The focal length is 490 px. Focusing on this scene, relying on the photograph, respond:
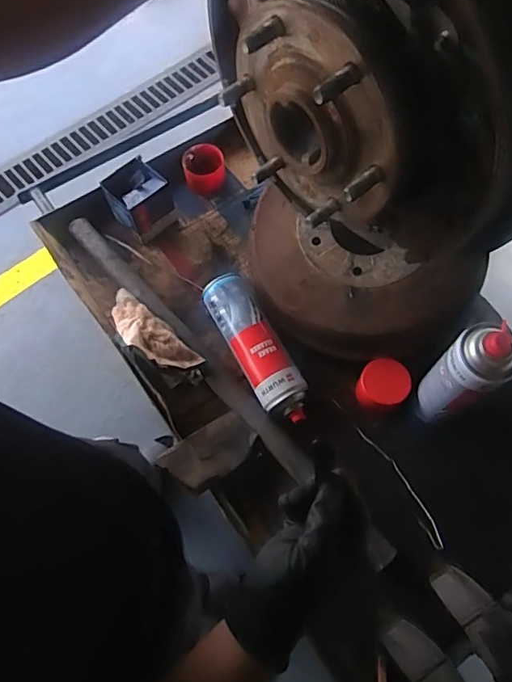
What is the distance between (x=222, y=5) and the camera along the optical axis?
1.390 feet

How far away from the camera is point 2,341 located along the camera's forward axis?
1650 millimetres

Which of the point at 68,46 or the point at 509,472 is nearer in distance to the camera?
the point at 68,46

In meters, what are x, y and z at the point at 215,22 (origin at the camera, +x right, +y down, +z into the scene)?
(-0.035, -0.280, 0.439)

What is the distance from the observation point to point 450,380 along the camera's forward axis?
21.11 inches

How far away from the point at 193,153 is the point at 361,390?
0.469 meters

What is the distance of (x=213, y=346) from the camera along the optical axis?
71.6cm

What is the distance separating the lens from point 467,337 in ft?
1.662

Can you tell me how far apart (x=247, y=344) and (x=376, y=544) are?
0.294 m

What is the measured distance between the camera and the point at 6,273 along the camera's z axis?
1.741m

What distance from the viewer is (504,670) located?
49.1 centimetres

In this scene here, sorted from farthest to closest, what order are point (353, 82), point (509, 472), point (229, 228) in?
1. point (229, 228)
2. point (509, 472)
3. point (353, 82)

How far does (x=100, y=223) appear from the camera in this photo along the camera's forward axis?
78.2 cm

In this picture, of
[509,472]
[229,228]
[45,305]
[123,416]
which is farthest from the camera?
[45,305]

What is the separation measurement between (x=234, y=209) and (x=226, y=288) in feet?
0.619

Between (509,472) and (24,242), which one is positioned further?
(24,242)

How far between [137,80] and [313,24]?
2.137m

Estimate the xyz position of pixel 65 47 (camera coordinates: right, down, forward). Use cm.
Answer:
(-10.3, -15.9, 27.2)

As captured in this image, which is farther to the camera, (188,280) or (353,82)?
(188,280)

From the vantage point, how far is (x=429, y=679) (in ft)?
1.640

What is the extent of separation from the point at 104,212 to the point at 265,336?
13.61 inches

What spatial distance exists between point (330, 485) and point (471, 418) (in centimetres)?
39.6

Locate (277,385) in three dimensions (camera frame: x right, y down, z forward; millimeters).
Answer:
(28, 57, 621)
